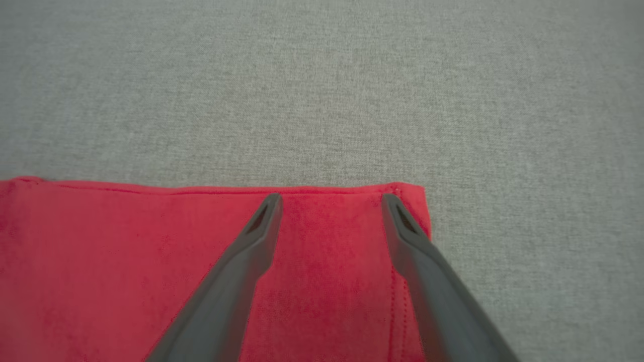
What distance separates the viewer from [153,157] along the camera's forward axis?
0.127 meters

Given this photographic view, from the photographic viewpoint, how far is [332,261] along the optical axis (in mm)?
114

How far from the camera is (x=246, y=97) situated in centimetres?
13.9

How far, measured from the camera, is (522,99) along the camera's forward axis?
0.146 m

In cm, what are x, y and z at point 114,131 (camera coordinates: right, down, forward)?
(-11.2, -2.6, 13.2)

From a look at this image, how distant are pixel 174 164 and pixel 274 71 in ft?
0.249

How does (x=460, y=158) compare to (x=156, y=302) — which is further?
(x=460, y=158)

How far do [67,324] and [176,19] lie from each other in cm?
18.0

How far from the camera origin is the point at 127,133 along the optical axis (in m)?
0.131

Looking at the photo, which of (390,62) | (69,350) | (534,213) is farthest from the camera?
(390,62)

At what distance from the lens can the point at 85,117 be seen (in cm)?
13.4

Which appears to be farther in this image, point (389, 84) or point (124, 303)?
point (389, 84)

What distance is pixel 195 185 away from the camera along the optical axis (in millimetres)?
123

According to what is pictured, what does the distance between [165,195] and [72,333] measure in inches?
2.77

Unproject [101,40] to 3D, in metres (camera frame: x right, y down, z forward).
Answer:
(-0.142, -0.090, 0.153)

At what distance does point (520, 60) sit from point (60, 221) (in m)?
0.274

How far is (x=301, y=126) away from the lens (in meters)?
0.135

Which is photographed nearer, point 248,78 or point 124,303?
point 124,303

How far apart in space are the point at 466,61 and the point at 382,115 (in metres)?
0.070

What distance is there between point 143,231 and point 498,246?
0.557 ft

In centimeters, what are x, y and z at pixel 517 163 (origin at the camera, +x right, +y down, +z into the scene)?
(10.6, -0.9, 13.2)

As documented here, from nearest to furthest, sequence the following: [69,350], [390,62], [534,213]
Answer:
[69,350], [534,213], [390,62]

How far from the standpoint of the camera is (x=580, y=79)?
15.2 centimetres
